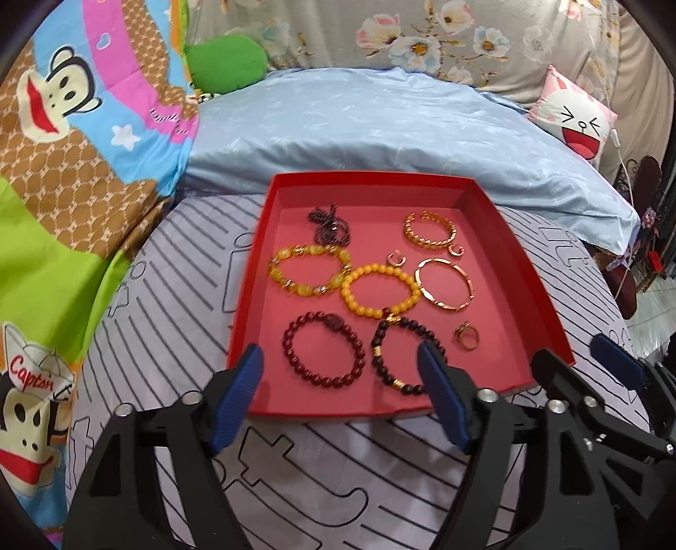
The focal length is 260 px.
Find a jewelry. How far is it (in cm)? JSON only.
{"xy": [332, 321], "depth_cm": 20.2}
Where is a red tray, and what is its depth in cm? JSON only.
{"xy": [515, 317], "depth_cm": 20.3}
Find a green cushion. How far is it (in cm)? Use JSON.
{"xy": [226, 64], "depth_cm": 63.0}
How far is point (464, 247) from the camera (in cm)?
26.4
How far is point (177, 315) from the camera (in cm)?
20.8
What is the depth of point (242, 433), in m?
0.150
